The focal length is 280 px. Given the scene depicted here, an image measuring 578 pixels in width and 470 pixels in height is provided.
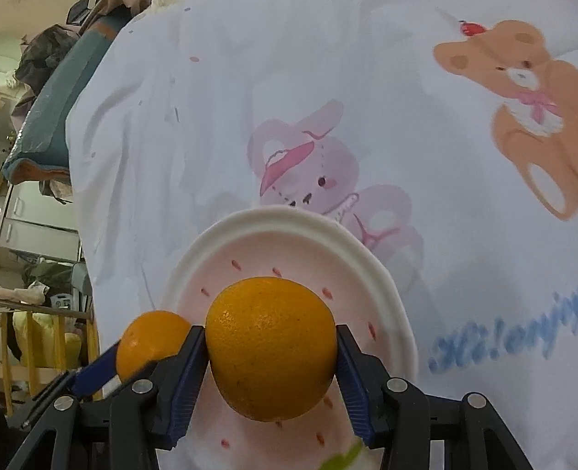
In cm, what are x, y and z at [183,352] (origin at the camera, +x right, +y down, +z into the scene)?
(-3.7, 4.1, 8.9)

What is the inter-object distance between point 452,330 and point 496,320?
22 mm

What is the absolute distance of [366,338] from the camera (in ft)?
0.463

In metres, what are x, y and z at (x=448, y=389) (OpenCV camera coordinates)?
(0.077, 0.070, 0.103)

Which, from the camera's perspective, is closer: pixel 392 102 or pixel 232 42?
pixel 392 102

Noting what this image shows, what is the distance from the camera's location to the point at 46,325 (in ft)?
3.985

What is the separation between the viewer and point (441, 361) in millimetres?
110

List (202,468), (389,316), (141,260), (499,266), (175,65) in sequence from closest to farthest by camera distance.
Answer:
(499,266) → (389,316) → (202,468) → (141,260) → (175,65)

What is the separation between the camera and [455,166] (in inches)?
4.87

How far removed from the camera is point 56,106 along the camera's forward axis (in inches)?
13.09

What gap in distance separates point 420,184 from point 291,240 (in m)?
0.082

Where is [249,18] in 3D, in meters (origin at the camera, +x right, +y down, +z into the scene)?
(-0.041, -0.258, 0.261)

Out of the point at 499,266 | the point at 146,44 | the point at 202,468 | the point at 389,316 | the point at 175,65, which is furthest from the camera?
the point at 146,44

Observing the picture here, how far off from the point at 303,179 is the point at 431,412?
15.3 cm

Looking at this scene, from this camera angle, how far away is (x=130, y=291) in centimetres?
26.2

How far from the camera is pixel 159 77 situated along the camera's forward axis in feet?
1.157

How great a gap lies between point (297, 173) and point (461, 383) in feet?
0.521

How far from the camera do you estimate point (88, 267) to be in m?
0.344

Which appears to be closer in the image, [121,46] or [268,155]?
[268,155]

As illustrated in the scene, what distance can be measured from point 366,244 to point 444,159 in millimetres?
64

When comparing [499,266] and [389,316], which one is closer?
[499,266]

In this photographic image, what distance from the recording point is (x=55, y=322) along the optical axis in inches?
43.75

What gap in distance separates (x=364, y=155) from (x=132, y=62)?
18.46 inches
